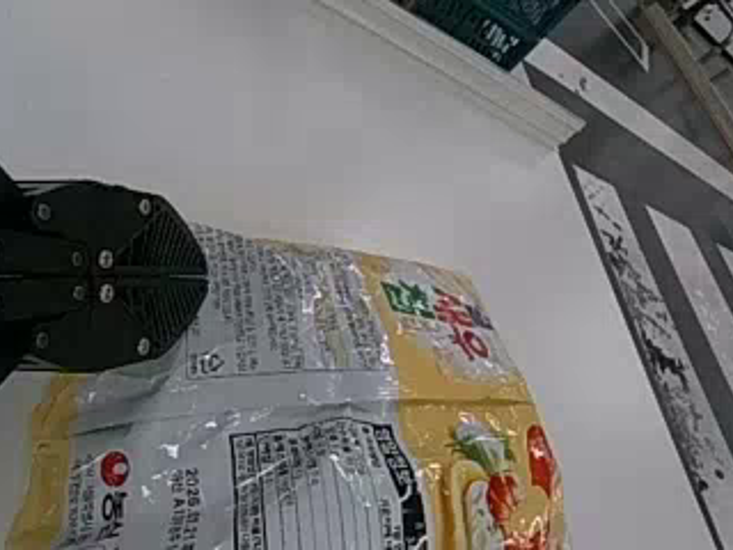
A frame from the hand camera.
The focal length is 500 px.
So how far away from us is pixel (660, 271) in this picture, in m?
around 2.694 metres
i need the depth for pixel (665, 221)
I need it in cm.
around 315.3 centimetres
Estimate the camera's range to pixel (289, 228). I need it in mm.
around 300 millimetres
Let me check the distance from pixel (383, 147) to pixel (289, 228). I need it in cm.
around 13.3 centimetres
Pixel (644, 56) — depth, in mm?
around 5444 millimetres
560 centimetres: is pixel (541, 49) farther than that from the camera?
nope
